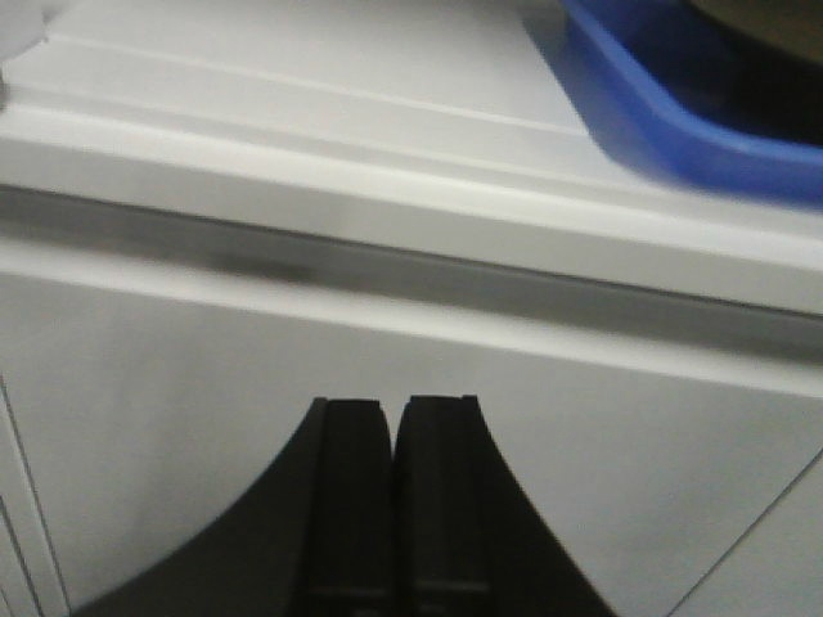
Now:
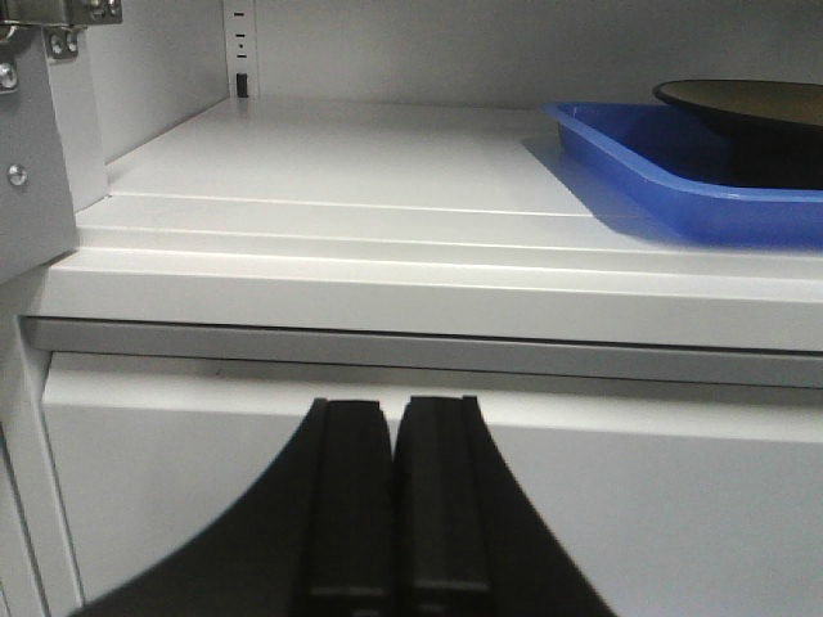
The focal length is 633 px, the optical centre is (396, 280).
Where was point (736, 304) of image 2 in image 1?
[717, 258]
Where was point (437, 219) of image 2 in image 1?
[424, 117]
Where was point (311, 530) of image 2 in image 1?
on the gripper
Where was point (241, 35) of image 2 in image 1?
out of view
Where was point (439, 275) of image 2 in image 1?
[420, 190]
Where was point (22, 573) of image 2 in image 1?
out of view
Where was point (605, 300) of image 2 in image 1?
[588, 238]
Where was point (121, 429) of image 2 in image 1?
[65, 306]
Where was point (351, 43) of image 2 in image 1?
out of view
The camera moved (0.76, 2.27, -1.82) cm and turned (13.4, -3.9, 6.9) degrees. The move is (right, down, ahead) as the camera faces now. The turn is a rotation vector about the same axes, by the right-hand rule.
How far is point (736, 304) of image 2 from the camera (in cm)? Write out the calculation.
Match in image 1: (717, 258)
Lens distortion: small
Corrected for the turn = (717, 258) rotated by (-13.4, 3.9, -6.9) degrees = (782, 366)
Parallax in y = 366 - 304 = 62 px
Pixels from centre = 366 - 280 = 86 px
Depth = (focal length * move down - pixels from centre * move ahead) / parallax = (633 * 2.27 - 86 * (-1.82)) / 62 = (1436.91 - (-156.52)) / 62 = 1593.43 / 62 = 25.7 cm
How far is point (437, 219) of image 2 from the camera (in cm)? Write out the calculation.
Match in image 1: (424, 117)
Lens distortion: small
Corrected for the turn = (424, 117) rotated by (-13.4, 3.9, -6.9) degrees = (455, 263)
Parallax in y = 263 - 219 = 44 px
Pixels from centre = 263 - 280 = -17 px
Depth = (focal length * move down - pixels from centre * move ahead) / parallax = (633 * 2.27 - (-17) * (-1.82)) / 44 = (1436.91 - 30.94) / 44 = 1405.97 / 44 = 32.0 cm
